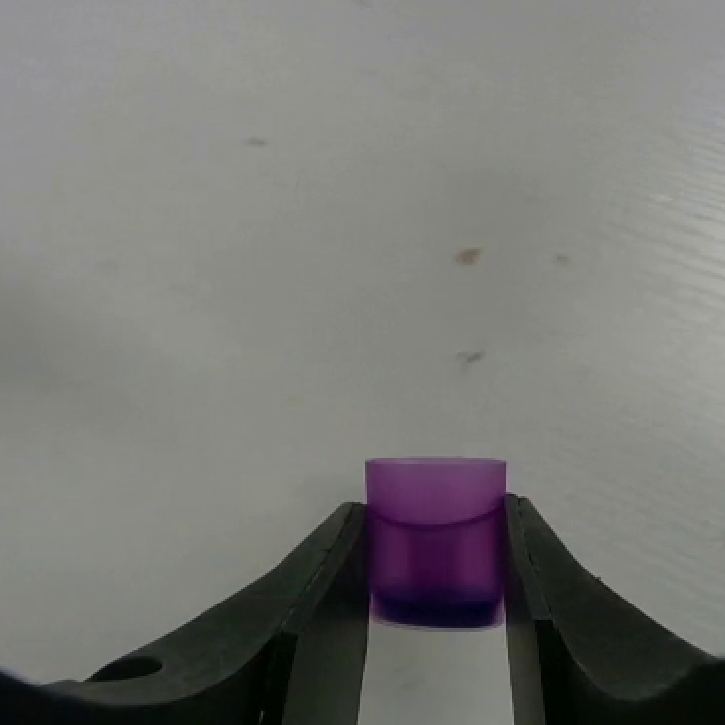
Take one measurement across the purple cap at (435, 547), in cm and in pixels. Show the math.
Physical size ~ 3.0 cm
Endpoints: (435, 459), (435, 625)
Apparent size = 625 - 459 = 166 px
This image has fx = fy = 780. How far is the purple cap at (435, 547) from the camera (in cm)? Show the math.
Depth = focal length * physical size / apparent size = 780 * 3.0 / 166 = 14.1 cm
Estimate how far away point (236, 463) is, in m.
0.218
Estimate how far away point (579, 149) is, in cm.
20.3
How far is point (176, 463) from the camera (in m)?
0.221
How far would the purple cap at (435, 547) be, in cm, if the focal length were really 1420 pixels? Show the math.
Depth = focal length * physical size / apparent size = 1420 * 3.0 / 166 = 25.7 cm
